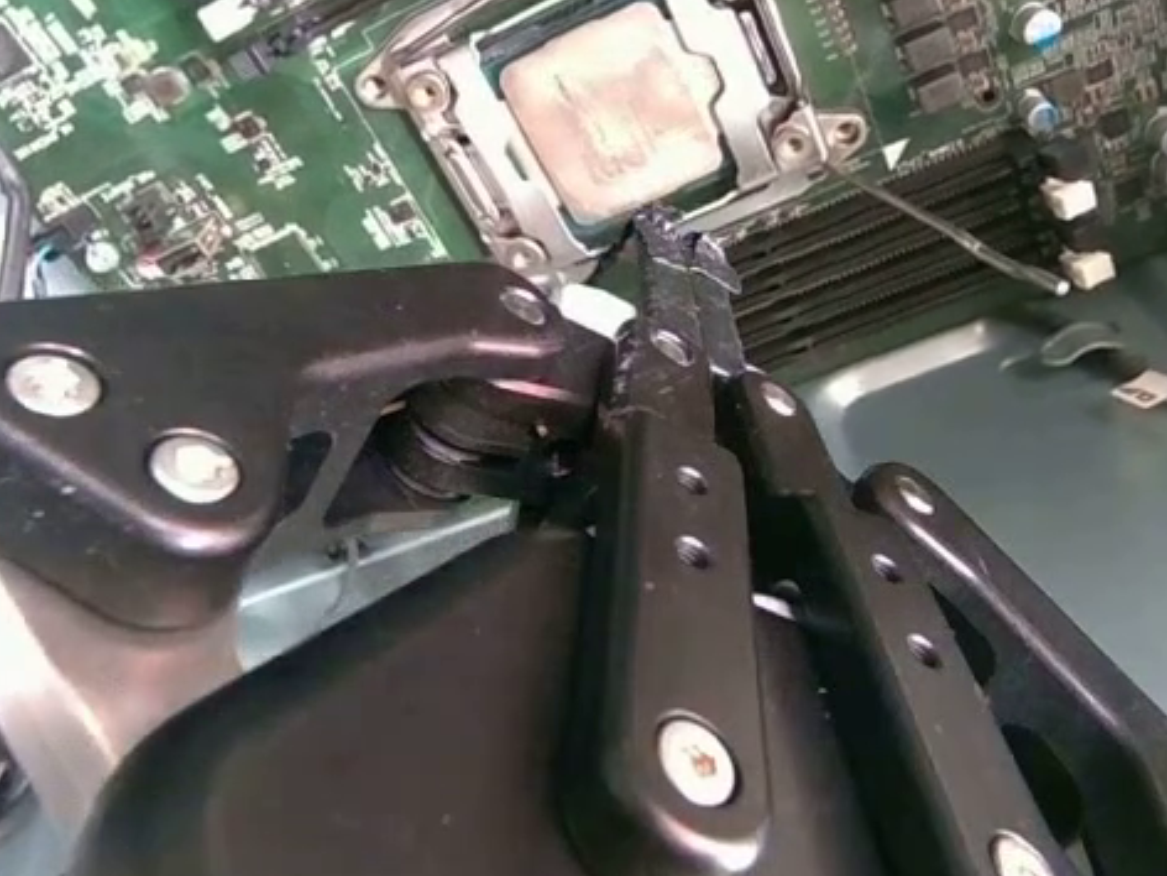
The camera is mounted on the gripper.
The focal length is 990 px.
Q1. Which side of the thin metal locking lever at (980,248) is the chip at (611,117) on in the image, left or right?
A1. left

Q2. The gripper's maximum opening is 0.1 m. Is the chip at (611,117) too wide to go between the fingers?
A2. no

